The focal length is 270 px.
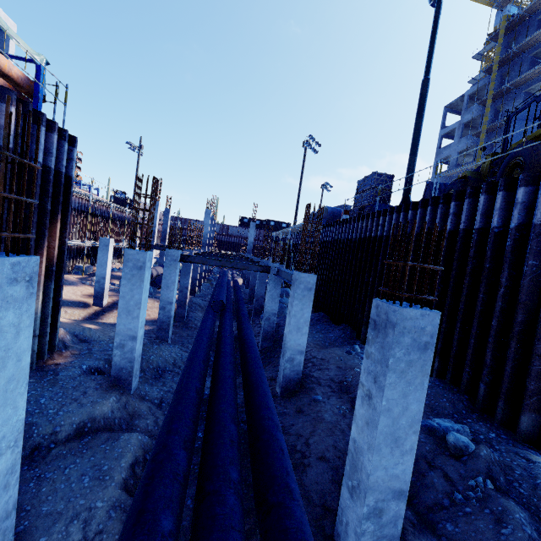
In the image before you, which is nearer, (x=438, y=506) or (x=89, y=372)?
(x=438, y=506)

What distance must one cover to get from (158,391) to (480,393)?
30.2ft

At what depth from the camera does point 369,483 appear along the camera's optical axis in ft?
11.6

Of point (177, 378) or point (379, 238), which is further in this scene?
point (379, 238)

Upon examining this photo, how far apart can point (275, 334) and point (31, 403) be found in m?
10.5

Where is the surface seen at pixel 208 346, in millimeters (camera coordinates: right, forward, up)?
(-2080, 9055, -2532)

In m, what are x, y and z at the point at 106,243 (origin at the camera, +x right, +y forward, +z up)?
(-10.06, 16.64, 1.69)

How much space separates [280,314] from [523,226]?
13147 millimetres

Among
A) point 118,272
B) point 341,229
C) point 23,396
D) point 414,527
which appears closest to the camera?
point 23,396

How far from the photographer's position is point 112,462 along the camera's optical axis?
18.1ft

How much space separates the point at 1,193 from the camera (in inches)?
105

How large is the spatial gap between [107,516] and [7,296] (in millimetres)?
4300

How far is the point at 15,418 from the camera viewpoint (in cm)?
323

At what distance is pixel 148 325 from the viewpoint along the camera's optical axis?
16250 millimetres

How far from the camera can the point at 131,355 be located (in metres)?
7.76

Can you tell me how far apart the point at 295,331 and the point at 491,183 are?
22.3ft

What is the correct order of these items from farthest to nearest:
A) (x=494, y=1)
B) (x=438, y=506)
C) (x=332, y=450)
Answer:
(x=494, y=1) > (x=332, y=450) > (x=438, y=506)

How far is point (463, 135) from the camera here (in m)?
43.0

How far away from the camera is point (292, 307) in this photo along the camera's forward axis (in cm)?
848

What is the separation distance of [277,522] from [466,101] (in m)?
52.7

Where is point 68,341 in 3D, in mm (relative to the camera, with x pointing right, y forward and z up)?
(-7133, 9570, -2527)

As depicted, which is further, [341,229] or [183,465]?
[341,229]

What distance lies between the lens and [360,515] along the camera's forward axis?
11.8ft
